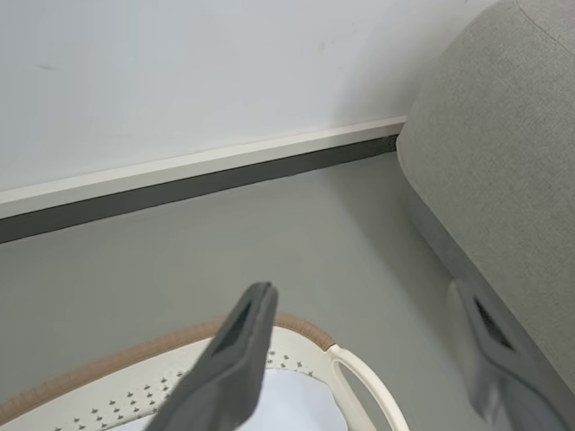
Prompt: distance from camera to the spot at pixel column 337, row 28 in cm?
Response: ~51.3 centimetres

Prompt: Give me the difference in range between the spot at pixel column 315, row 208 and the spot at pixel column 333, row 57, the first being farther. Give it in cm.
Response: ~8.9 centimetres

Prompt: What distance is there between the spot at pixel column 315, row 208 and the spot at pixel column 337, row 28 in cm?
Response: ~23.9 centimetres

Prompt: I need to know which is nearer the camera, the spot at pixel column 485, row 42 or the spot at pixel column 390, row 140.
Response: the spot at pixel column 485, row 42

